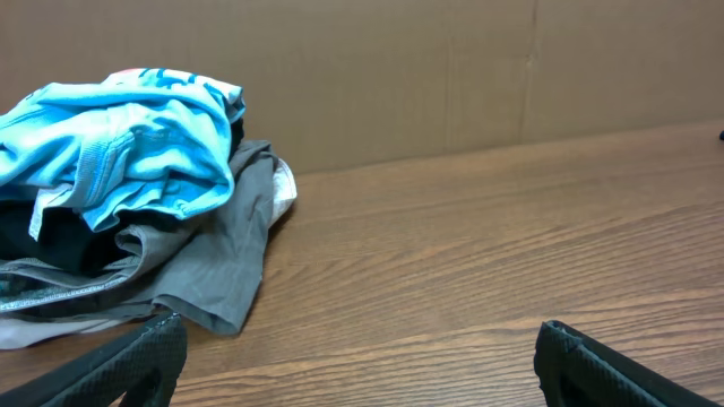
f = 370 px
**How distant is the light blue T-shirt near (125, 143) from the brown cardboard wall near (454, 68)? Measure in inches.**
about 18.9 in

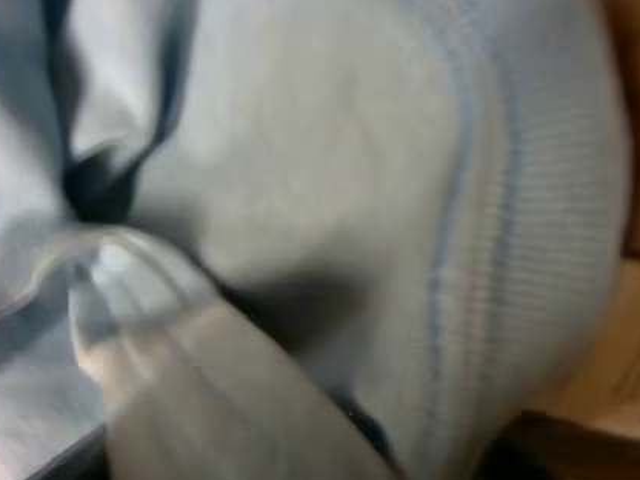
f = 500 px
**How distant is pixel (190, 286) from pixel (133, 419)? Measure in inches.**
about 1.3 in

